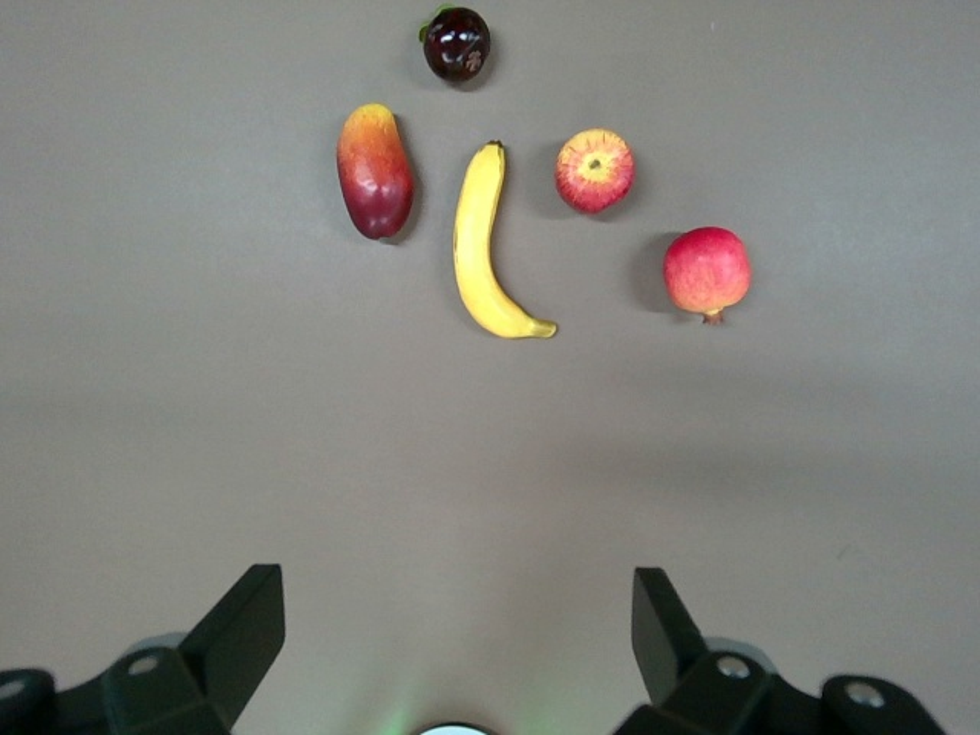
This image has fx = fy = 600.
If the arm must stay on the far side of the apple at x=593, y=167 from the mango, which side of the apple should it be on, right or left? Right
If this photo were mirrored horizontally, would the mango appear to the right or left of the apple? Right
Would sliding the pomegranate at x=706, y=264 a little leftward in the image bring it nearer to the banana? Yes
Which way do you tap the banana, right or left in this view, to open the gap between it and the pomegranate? Left
